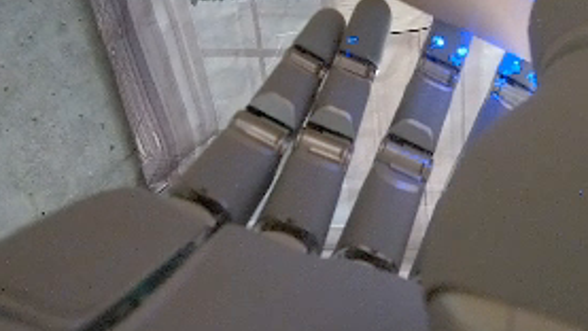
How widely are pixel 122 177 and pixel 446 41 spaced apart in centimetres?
72.4

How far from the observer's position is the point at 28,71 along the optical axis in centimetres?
64.7

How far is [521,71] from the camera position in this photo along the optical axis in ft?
0.44

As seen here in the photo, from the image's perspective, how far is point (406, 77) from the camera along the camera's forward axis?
1.858ft

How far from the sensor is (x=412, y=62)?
55.5 centimetres

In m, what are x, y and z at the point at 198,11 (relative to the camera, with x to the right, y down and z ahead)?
(-0.109, -0.177, 0.625)

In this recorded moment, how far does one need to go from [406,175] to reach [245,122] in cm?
4.4

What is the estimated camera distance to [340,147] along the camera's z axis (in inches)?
5.08

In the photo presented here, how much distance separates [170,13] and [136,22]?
0.157 ft

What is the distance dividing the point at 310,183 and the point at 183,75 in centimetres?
58.6

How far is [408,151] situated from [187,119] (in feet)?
1.99

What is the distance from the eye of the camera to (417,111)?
13.7 cm

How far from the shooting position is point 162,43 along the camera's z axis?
66.1cm

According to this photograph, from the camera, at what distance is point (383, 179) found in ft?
0.41

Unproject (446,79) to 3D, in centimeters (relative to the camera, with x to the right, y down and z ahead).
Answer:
(4.9, -2.5, 14.1)

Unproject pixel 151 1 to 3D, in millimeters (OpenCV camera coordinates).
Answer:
(-164, -189, 636)

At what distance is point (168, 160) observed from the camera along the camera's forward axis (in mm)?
757
